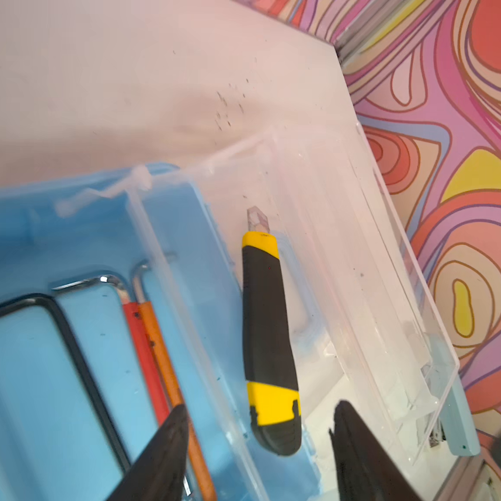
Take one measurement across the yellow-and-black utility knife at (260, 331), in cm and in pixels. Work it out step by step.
Physical size ≈ 3.3 cm
Edge pixels: (242, 334), (288, 328)
Size in the image = √((288 - 242)² + (334 - 328)²) = 46 px
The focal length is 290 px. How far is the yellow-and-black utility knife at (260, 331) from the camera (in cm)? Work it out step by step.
Depth = focal length · physical size / size in the image = 290 · 3.3 / 46 = 20.8 cm
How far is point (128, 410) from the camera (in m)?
0.217
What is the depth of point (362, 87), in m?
0.602
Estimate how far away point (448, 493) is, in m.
0.431
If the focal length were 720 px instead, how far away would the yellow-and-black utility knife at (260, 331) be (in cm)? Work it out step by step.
Depth = focal length · physical size / size in the image = 720 · 3.3 / 46 = 51.7 cm
